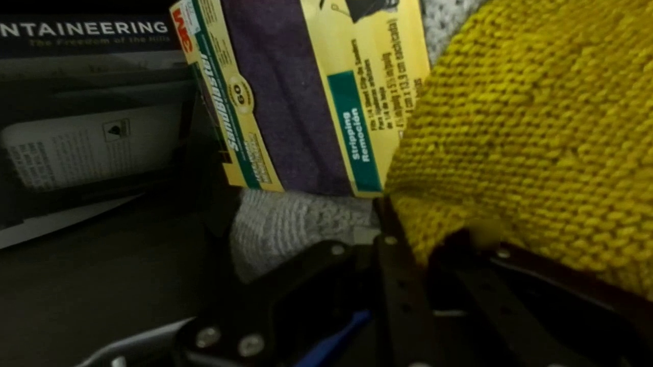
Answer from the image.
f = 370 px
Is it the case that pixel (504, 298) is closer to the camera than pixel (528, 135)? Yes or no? Yes
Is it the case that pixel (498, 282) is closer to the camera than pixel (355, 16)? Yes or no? Yes
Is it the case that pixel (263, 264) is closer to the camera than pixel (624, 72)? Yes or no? No
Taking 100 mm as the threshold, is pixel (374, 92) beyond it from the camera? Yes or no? Yes
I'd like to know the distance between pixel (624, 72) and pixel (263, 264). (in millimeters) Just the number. 186
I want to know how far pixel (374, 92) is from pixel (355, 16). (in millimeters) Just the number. 31
